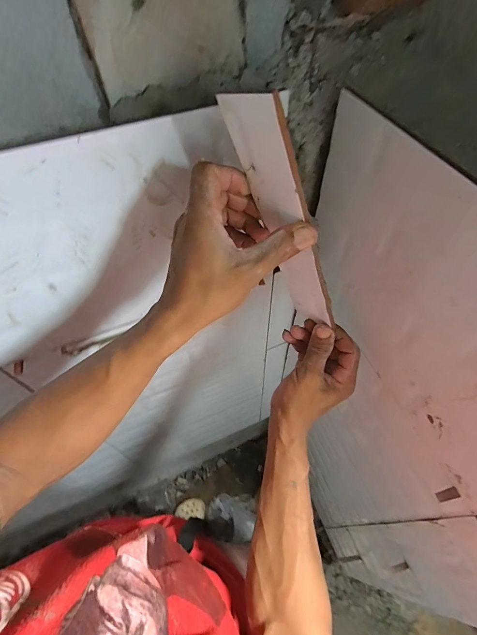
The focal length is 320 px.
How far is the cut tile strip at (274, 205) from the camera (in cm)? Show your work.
Endpoints: (246, 93), (323, 322)
Actual size ≈ 21.7 cm
Apparent size = √((323 − 246)² + (322 − 93)²) = 242 px
Distance from the camera = focal length × actual size / apparent size = 320 × 21.7 / 242 = 28.7 cm
